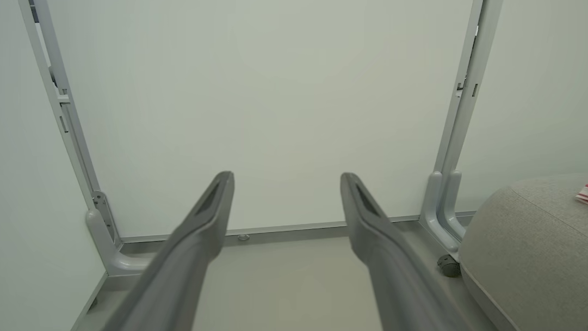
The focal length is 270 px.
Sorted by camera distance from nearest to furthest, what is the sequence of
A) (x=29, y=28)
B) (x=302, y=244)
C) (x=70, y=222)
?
(x=29, y=28)
(x=70, y=222)
(x=302, y=244)

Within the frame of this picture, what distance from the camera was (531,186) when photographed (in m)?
0.55

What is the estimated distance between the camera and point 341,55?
0.63 m

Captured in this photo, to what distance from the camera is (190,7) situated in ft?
1.76

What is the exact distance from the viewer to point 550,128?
82.1 centimetres

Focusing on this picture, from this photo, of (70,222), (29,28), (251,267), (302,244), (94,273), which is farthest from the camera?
(302,244)

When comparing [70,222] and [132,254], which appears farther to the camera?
[132,254]

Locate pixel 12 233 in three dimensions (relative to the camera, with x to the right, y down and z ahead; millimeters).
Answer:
(-430, 104, 366)

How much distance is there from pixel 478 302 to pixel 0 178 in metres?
0.93

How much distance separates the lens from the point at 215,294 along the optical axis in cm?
67.1

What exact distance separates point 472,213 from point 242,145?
790 mm

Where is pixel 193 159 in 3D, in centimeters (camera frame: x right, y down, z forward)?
(-25.6, -1.5, 67.4)

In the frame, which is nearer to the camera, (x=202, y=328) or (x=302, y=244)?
(x=202, y=328)

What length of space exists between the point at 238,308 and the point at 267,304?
0.237 feet

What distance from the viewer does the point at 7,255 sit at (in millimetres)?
356

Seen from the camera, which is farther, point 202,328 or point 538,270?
point 202,328

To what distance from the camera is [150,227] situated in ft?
2.41

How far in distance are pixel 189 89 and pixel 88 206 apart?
346mm

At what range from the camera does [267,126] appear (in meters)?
0.67

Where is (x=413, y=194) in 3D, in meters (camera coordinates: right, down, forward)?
(0.367, 0.090, 0.840)

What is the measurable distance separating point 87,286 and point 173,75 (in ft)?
1.64

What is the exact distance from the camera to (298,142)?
2.314 feet

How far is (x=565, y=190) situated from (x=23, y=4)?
101.8 centimetres
